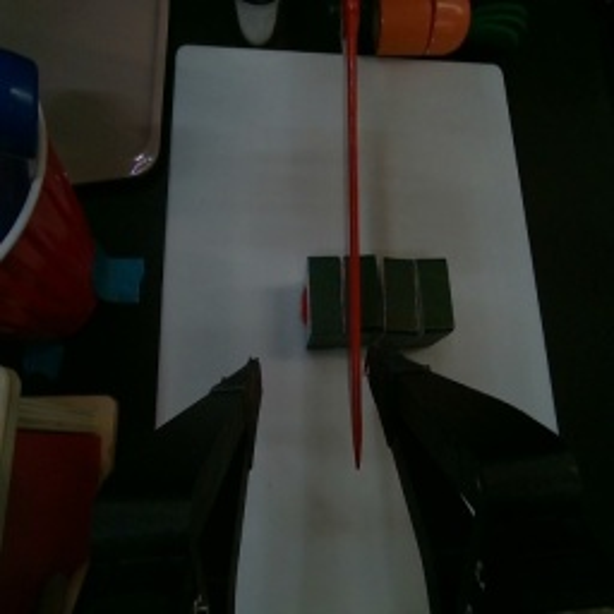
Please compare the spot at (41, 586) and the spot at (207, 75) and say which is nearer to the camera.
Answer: the spot at (41, 586)
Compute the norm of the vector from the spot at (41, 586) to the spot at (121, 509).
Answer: 14.1 centimeters
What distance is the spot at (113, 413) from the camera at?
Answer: 23.5 centimeters
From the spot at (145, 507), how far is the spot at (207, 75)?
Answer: 28.5 centimeters
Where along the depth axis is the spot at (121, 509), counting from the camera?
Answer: 6.9 centimeters
